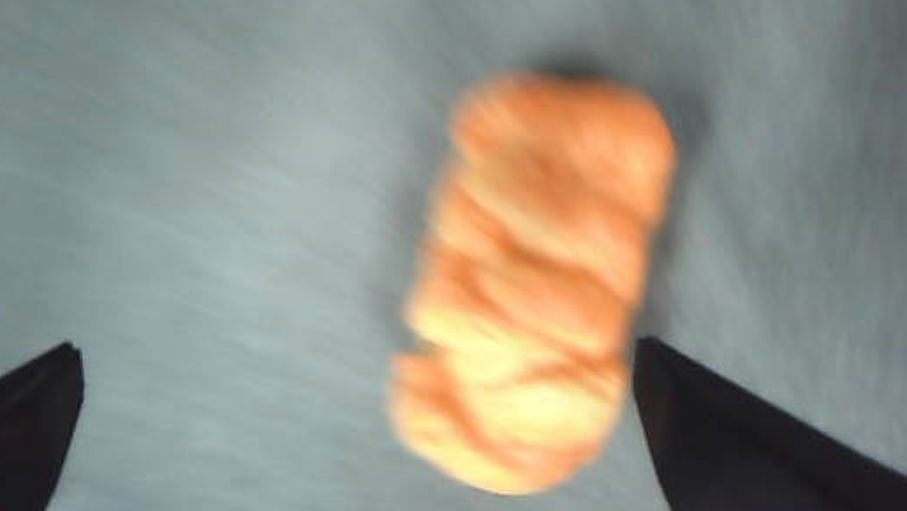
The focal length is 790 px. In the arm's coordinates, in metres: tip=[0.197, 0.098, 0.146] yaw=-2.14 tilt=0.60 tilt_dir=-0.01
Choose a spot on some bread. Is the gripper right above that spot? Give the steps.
Bread: at (538, 274)
Going straight down, the gripper lands at: (477, 330)
Offset right in the image: about 0.016 m
Offset up in the image: about 0.016 m
Image right, in the arm's axes = (cos(yaw), sin(yaw)) = (cos(-2.14), sin(-2.14)) = (-0.539, -0.842)
Image up, in the arm's axes = (-sin(yaw), cos(yaw)) = (0.842, -0.539)
Move = offset right * image right + offset up * image up = 0.016 * (-0.539, -0.842) + 0.016 * (0.842, -0.539) = (0.005, -0.022) m
Target = tip + move = (0.197, 0.098) + (0.005, -0.022) = (0.202, 0.076) m
Distance to move = sqrt(0.005^2 + (-0.022)^2) = 0.023 m
Lined up (within 0.02 m)? 0.023 >= 0.02, so no
